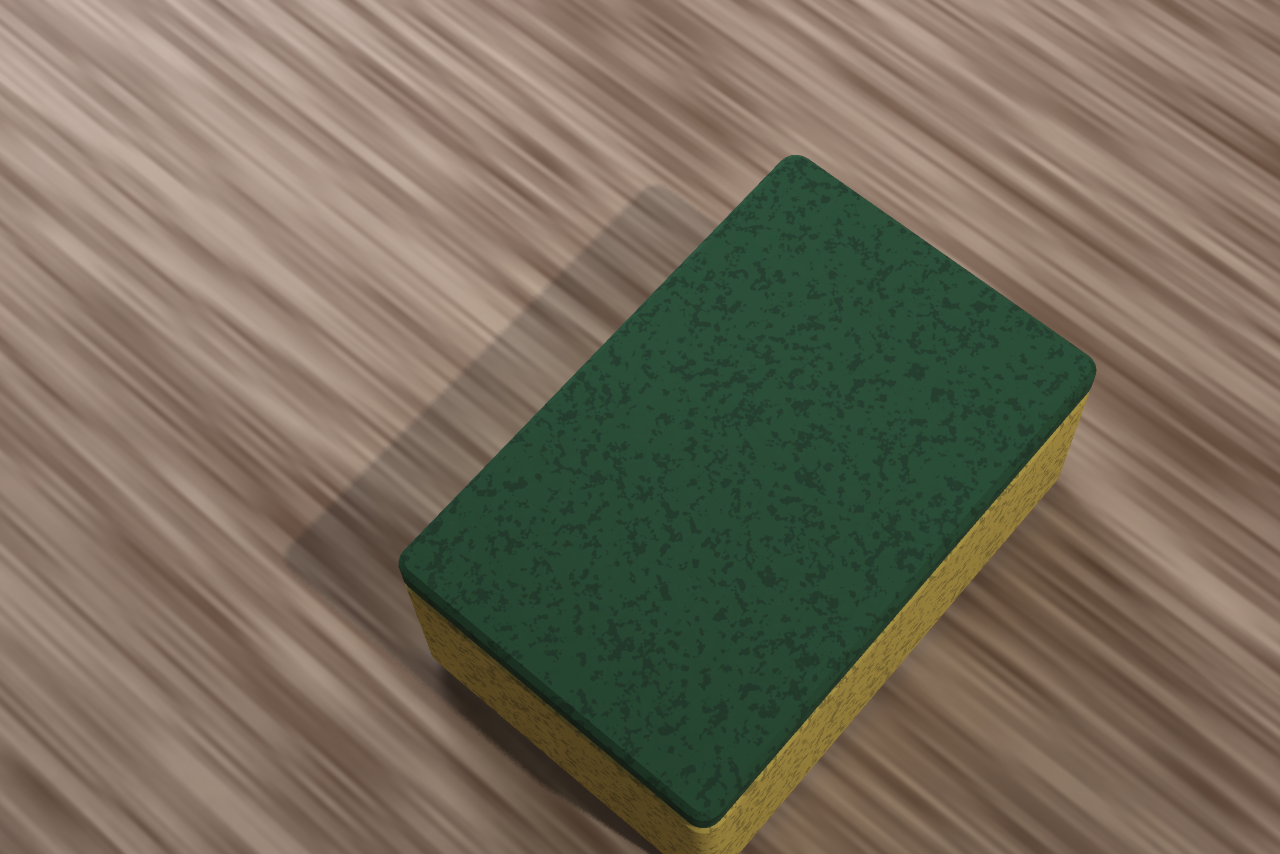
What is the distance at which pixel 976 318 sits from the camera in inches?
12.71

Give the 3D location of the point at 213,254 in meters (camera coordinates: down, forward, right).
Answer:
(-0.031, 0.379, -0.076)

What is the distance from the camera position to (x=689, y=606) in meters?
0.30

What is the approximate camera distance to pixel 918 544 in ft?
1.01

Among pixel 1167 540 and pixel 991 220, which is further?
pixel 991 220

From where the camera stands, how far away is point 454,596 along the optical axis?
1.006 ft

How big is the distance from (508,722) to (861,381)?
0.261 ft

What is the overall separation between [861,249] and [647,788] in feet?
0.29

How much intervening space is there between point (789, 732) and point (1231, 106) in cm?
15.9

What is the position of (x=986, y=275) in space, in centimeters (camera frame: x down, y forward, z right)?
(-2.6, 37.2, 6.0)

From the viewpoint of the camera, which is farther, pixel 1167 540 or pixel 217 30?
pixel 217 30

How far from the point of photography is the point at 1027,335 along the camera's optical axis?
0.32 m

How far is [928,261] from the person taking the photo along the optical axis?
0.33 meters

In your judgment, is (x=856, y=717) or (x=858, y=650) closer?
(x=858, y=650)

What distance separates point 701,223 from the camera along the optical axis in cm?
37.8

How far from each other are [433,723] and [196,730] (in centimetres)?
3.8

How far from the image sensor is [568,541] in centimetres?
31.0
